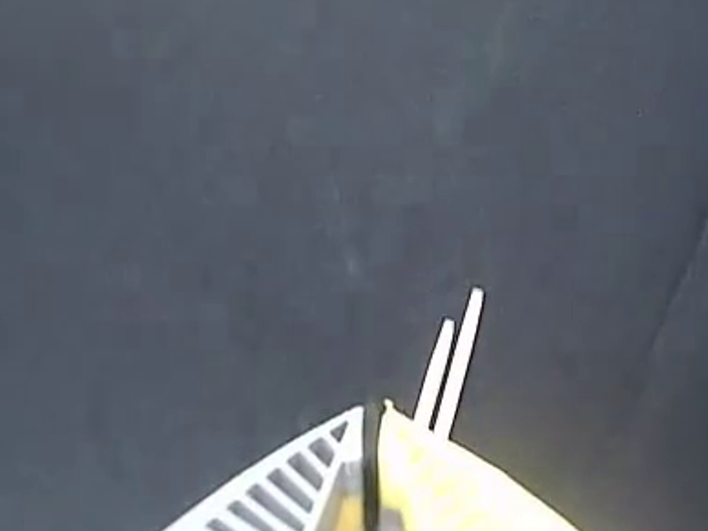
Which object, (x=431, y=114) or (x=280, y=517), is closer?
(x=280, y=517)

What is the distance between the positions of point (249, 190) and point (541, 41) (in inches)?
5.02

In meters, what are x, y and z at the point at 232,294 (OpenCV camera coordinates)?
(-0.045, 0.011, 0.309)

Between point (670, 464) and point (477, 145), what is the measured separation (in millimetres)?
136

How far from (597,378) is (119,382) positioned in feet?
0.564

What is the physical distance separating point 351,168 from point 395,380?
0.082 m

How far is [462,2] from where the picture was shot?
1.077 feet

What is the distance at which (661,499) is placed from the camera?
0.281m

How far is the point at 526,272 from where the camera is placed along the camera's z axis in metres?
0.302

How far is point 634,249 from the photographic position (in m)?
0.301

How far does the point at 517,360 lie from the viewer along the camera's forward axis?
295 millimetres

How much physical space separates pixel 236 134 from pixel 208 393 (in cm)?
9.9

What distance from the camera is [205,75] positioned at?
1.080 feet

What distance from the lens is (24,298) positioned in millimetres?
314

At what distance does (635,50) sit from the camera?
318 millimetres

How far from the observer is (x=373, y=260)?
0.308 meters

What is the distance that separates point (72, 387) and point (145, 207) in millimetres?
71

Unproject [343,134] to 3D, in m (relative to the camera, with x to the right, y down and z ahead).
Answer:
(-0.004, -0.050, 0.319)

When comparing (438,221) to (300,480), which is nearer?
(300,480)

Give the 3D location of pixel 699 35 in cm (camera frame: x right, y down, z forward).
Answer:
(13.5, -9.0, 31.8)

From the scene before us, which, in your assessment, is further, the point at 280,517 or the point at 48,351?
the point at 48,351
